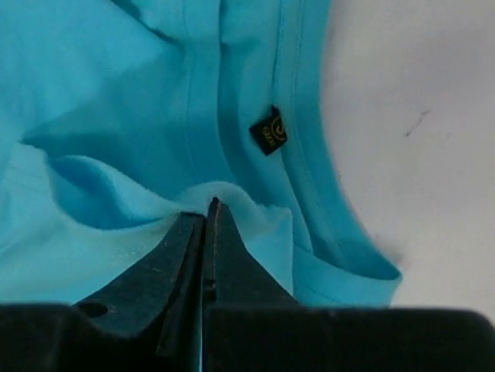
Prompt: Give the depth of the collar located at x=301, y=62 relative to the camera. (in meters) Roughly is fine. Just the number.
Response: 0.23

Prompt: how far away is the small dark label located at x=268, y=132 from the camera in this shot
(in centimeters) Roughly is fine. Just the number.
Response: 25

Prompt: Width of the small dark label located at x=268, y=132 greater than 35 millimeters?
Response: no

